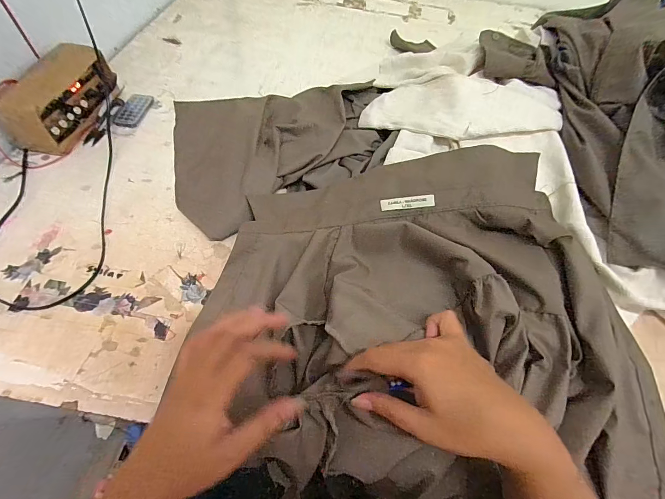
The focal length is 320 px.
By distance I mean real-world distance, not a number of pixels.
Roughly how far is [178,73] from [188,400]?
64.7cm

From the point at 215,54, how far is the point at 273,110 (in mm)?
278

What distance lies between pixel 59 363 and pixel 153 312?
3.92 inches

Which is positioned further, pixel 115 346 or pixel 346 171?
pixel 346 171

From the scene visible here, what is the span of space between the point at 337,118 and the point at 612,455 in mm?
518

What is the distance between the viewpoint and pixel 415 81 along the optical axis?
494 millimetres

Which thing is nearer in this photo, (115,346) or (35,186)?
(115,346)

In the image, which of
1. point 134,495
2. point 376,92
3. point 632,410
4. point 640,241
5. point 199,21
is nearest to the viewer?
point 134,495

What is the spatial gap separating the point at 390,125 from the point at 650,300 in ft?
1.30

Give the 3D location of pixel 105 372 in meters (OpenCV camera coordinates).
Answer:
(-0.244, 0.132, 0.346)

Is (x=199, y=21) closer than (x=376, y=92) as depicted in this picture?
No

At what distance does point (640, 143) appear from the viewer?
1.292 feet

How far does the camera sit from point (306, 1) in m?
0.86

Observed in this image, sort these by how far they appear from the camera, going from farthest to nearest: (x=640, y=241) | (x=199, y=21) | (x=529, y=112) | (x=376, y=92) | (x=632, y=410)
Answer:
(x=199, y=21) → (x=376, y=92) → (x=529, y=112) → (x=640, y=241) → (x=632, y=410)

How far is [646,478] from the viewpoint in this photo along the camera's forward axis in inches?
12.33

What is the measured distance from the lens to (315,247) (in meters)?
0.39

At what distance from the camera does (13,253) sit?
40.5 centimetres

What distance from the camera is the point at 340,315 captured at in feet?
1.06

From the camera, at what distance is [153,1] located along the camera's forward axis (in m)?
0.76

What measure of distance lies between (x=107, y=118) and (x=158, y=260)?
304 mm

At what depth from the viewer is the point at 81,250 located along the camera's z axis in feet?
1.37

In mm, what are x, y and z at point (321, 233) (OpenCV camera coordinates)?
(-13, -20, 400)

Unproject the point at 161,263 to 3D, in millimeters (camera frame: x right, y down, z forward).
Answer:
(-222, 19, 417)
